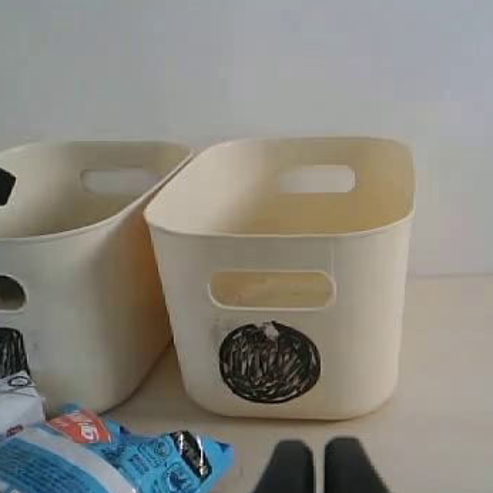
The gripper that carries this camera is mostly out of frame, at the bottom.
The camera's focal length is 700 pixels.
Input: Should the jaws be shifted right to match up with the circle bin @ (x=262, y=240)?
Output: No
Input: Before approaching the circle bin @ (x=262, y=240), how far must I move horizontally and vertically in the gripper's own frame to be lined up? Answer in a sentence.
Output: To line the gripper up with the circle bin @ (x=262, y=240) in its own frame, it should move 3.1 cm to the left and 3.9 cm down.
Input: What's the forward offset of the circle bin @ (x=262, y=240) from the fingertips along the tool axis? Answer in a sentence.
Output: The axial distance from the jaws to the circle bin @ (x=262, y=240) is 29.7 cm.
